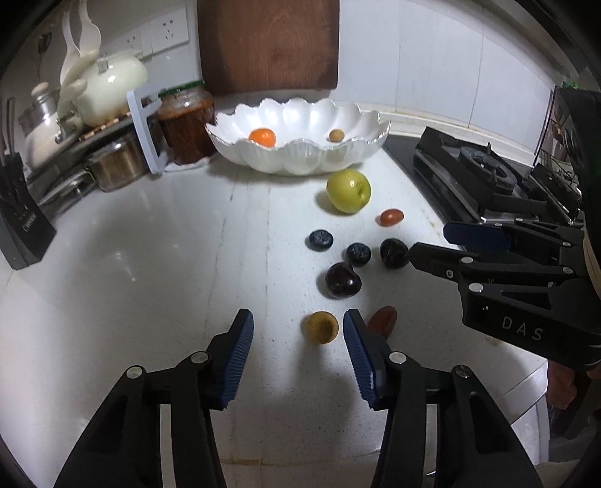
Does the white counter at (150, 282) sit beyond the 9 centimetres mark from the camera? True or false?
true

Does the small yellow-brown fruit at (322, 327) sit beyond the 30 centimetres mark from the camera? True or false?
false

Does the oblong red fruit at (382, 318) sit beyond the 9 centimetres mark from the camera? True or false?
true

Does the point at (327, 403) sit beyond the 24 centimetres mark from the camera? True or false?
false

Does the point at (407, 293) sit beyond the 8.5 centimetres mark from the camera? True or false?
true

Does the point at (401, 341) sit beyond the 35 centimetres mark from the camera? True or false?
false

